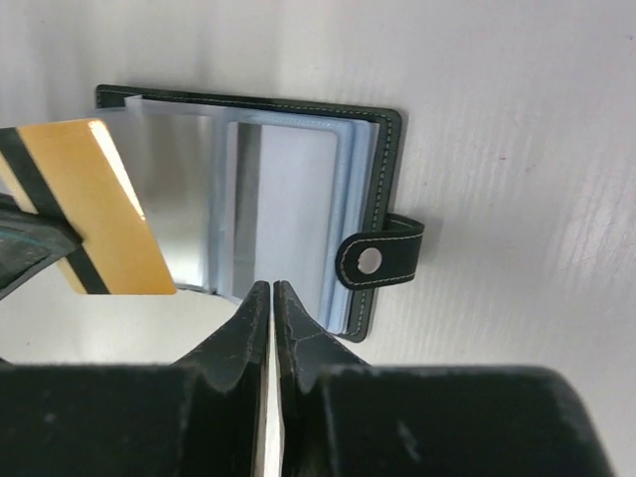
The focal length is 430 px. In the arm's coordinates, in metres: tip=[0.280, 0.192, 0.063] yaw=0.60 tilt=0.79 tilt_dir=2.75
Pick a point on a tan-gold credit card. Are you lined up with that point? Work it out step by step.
Tan-gold credit card: at (56, 159)
Going straight down, the gripper lands at: (321, 256)
Gap right in the image: about -0.079 m
Gap up in the image: about 0.043 m
Image right, in the arm's axes = (cos(yaw), sin(yaw)) = (cos(0.60), sin(0.60)) = (0.825, 0.565)
Image up, in the arm's axes = (-sin(yaw), cos(yaw)) = (-0.565, 0.825)
Move = gap right * image right + gap up * image up = -0.079 * (0.825, 0.565) + 0.043 * (-0.565, 0.825) = (-0.089, -0.009) m
New position = tip + move = (0.280, 0.192) + (-0.089, -0.009) = (0.191, 0.183) m
Length of the move = sqrt((-0.089)^2 + (-0.009)^2) = 0.089 m
Lined up (within 0.02 m)? 0.089 >= 0.02, so no
